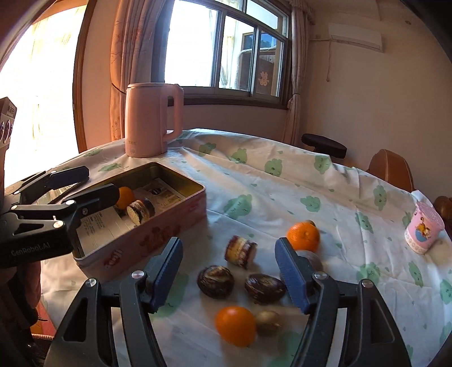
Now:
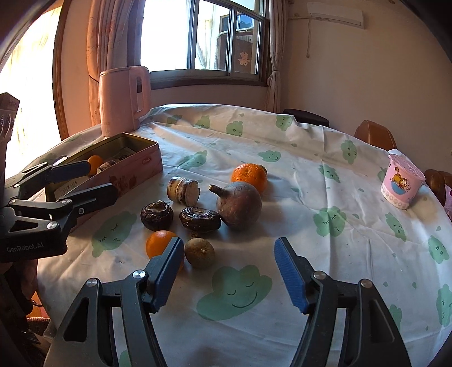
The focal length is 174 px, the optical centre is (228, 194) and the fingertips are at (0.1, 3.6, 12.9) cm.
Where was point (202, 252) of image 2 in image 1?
[275, 326]
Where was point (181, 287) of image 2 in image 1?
[251, 355]
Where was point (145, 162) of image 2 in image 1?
[191, 209]
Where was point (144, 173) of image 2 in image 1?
[189, 221]
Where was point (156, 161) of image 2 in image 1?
[203, 207]
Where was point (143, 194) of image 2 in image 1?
[190, 249]
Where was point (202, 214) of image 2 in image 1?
[270, 285]
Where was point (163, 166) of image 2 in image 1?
[207, 210]
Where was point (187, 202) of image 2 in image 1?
[247, 266]
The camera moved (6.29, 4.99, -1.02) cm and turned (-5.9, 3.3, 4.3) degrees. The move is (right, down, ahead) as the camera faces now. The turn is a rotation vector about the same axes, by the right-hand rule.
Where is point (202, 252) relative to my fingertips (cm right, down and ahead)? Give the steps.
In image 1: (275, 326)
Lens distortion: too large to triangulate
Depth by eye ≈ 13.6 cm
Right of the camera ≈ -2.1 cm
Down from the camera ≈ 4.8 cm
From the fingertips = (right, down, depth) - fingertips = (-2.1, 4.8, 13.6) - (0.1, 3.6, 12.9) = (-2.2, 1.2, 0.7) cm
Would closing now pinch that exact spot? maybe
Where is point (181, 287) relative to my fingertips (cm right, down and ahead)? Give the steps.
In image 1: (251, 355)
Lens distortion: too large to triangulate
Depth by eye ≈ 12.7 cm
Right of the camera ≈ -3.9 cm
Down from the camera ≈ 7.8 cm
From the fingertips = (right, down, depth) - fingertips = (-3.9, 7.8, 12.7) - (0.1, 3.6, 12.9) = (-4.0, 4.2, -0.2) cm
Would closing now pinch that exact spot? no
